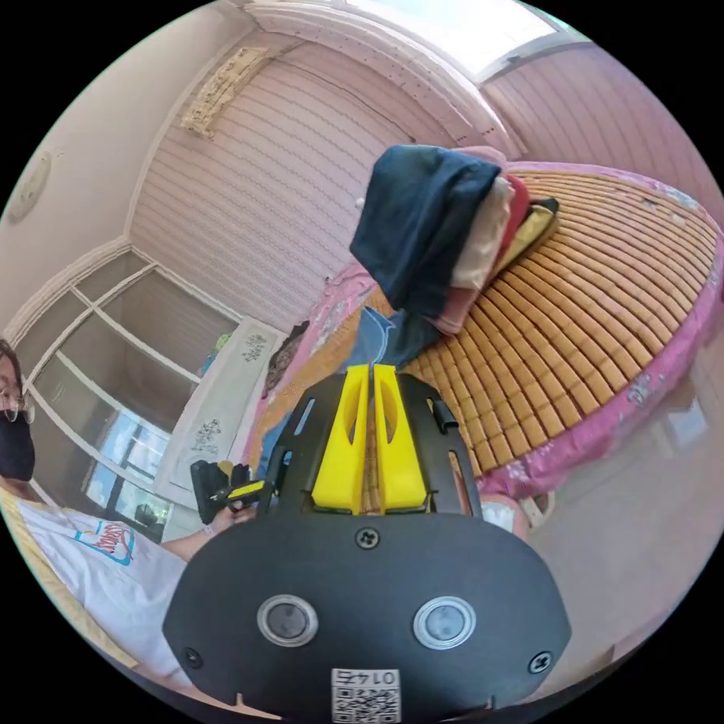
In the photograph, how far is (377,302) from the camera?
2.660 ft

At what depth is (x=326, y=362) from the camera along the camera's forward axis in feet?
2.982

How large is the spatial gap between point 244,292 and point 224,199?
0.936m

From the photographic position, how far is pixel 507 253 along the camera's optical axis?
0.320 metres

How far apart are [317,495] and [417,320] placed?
491mm

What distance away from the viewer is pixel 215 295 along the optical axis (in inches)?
76.54

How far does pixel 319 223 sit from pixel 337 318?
1109 millimetres

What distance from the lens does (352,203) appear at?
1560 mm

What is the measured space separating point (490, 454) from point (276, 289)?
2.224m

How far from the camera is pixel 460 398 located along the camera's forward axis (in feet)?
1.044

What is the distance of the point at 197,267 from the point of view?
1704 mm

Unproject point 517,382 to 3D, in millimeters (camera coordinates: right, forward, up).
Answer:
(210, 253, -27)

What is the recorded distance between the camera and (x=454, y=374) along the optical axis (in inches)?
13.85

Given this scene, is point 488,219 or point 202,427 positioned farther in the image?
point 202,427

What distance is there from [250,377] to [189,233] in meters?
1.502

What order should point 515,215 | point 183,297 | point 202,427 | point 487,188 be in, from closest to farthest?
point 487,188 < point 515,215 < point 202,427 < point 183,297

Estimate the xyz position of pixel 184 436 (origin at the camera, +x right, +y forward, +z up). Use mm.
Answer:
(-1214, 1160, -503)

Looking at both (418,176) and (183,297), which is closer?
(418,176)

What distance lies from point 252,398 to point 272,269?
3.924 ft

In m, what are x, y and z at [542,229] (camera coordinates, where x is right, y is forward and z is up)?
(0.330, 0.275, 0.246)

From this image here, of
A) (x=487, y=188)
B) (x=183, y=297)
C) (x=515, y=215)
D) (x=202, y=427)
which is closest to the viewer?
(x=487, y=188)

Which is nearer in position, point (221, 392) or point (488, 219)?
point (488, 219)

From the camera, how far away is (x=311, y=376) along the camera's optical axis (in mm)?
977
